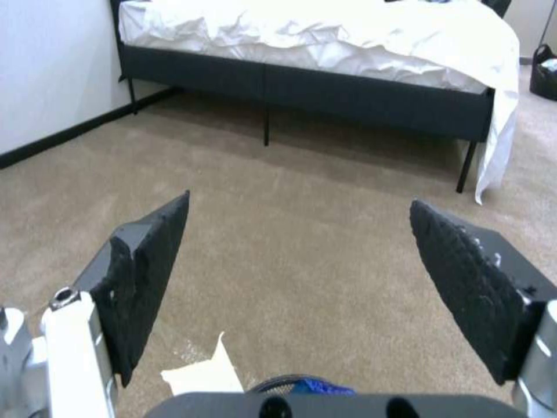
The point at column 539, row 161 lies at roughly 5.1 ft from the camera.
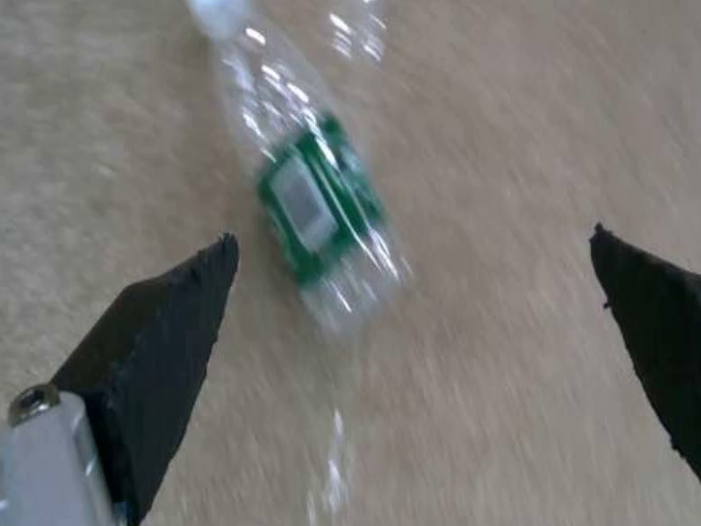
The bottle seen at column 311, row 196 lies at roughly 0.8 ft from the camera.
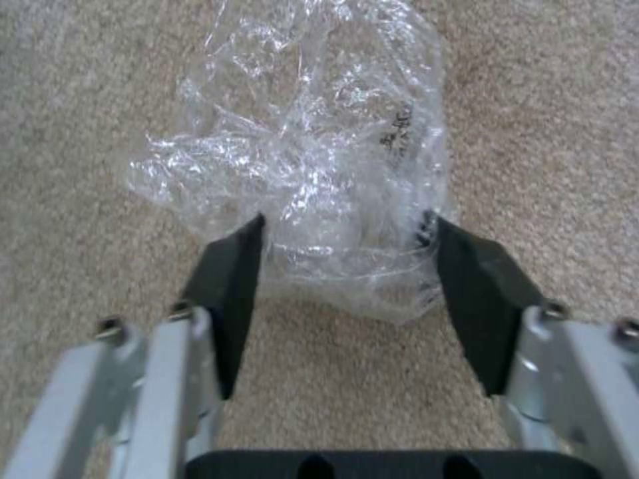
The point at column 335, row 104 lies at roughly 0.5 ft from the camera.
